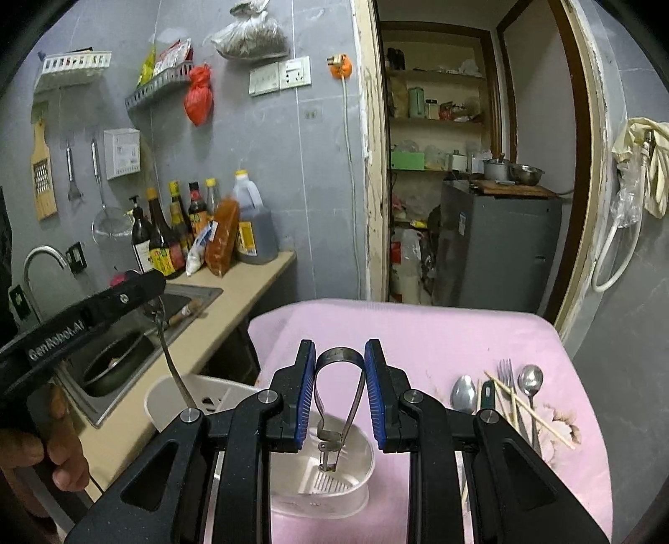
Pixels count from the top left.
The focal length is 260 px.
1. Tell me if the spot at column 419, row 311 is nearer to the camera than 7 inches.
Nope
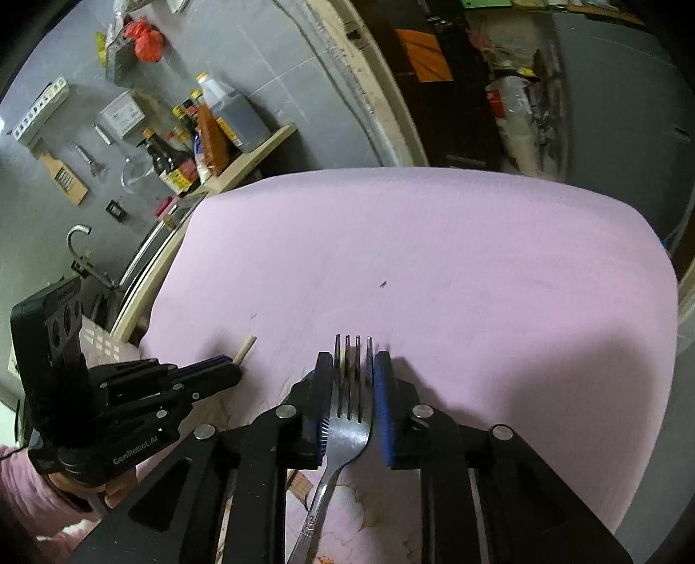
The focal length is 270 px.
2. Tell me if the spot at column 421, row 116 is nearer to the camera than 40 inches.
Yep
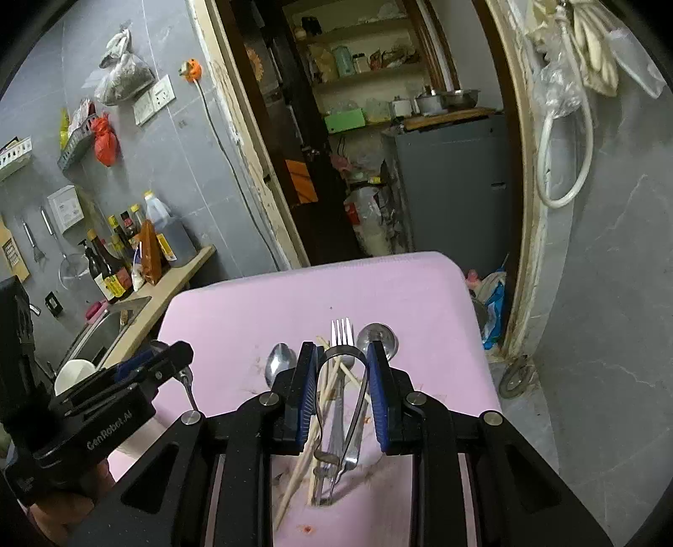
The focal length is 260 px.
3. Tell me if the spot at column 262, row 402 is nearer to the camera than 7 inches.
Yep
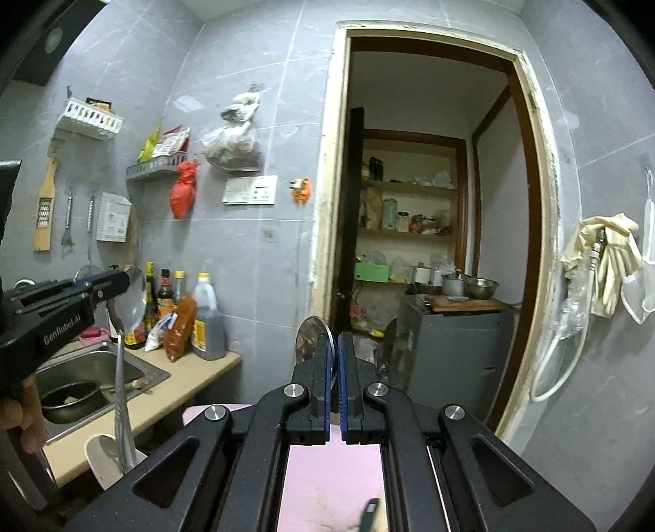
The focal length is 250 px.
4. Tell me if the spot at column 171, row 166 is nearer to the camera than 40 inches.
Yep
